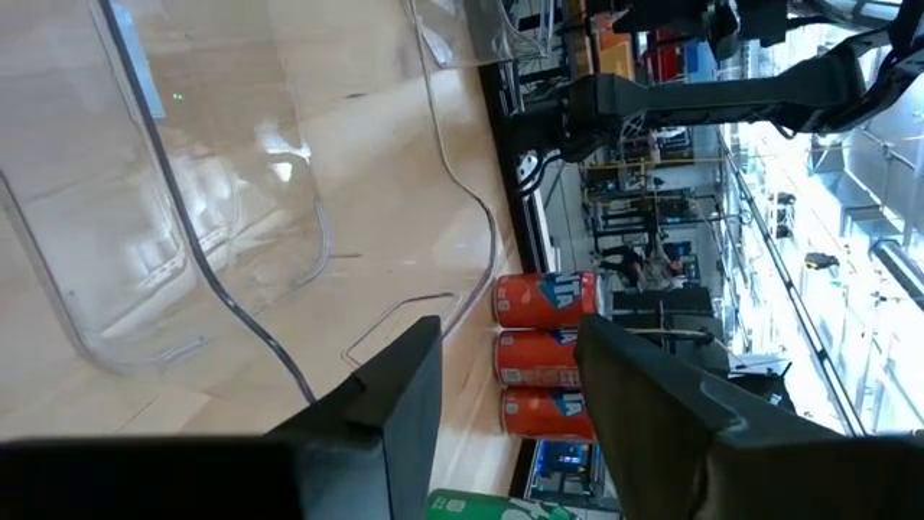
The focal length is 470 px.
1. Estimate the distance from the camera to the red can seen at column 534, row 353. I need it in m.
0.53 m
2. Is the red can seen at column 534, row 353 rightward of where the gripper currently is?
yes
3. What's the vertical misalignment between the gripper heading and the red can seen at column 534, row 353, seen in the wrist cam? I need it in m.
down: 0.23 m
